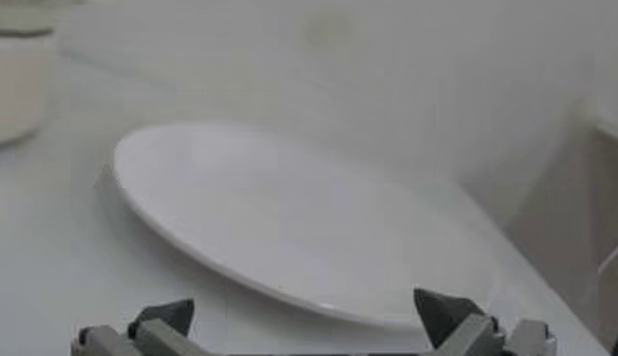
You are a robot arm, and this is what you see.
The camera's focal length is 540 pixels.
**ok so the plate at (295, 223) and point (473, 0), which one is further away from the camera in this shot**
point (473, 0)

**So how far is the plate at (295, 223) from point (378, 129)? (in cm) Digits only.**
36.3

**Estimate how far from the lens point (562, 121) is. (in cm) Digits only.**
79.8

